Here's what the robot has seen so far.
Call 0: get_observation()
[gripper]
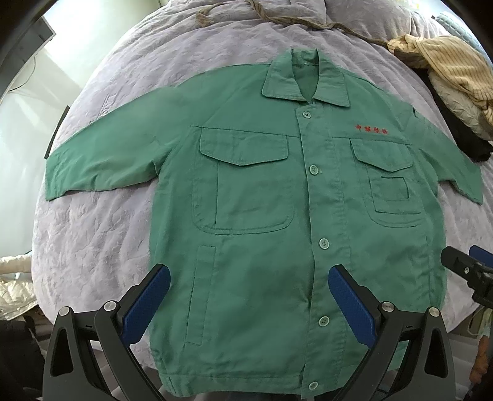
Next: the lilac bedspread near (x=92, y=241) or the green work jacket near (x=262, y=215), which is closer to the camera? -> the green work jacket
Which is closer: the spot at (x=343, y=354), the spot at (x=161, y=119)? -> the spot at (x=343, y=354)
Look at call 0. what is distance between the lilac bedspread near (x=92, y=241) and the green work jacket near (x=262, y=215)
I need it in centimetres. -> 31.0 cm
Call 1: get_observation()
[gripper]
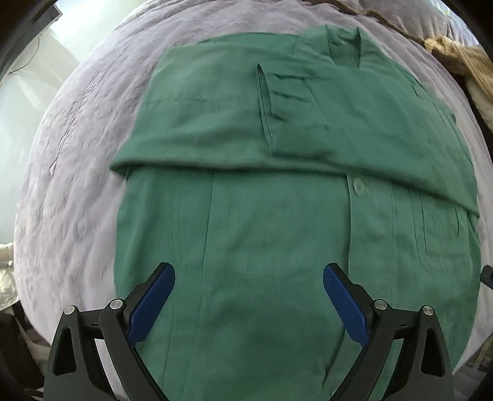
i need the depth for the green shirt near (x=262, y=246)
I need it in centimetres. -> 15.5 cm
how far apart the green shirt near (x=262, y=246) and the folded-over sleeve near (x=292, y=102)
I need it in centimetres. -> 16.4 cm
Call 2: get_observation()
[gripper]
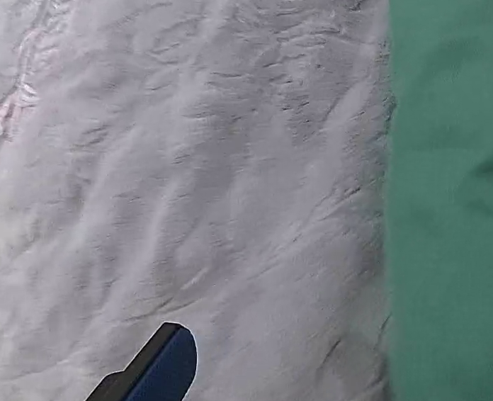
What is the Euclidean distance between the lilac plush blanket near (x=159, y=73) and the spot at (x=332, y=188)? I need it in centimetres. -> 12.6 cm
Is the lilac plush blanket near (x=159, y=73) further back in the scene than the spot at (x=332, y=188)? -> yep
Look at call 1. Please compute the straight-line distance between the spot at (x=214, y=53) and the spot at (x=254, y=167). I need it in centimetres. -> 18.4 cm
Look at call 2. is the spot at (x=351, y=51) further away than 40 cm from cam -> nope
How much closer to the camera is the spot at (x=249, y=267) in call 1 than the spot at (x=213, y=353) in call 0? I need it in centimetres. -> 2.8 cm
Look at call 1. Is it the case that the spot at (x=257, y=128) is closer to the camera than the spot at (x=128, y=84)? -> yep
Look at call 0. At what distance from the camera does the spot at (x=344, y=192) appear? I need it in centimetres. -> 23.4 cm
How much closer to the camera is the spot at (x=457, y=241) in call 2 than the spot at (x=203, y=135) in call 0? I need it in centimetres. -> 13.5 cm
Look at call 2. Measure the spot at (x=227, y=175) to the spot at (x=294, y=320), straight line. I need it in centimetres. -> 7.7 cm
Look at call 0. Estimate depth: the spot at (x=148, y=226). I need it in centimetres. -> 26.1 cm
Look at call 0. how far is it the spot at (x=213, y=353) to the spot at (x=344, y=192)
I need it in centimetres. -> 26.6 cm
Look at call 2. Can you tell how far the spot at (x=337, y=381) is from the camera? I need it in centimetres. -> 17.3 cm
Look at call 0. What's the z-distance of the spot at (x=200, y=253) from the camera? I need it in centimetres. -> 21.3 cm
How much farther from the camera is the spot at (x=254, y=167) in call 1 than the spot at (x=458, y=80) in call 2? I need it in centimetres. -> 2.9 cm
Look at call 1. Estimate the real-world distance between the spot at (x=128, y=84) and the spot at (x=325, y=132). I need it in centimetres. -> 31.3 cm
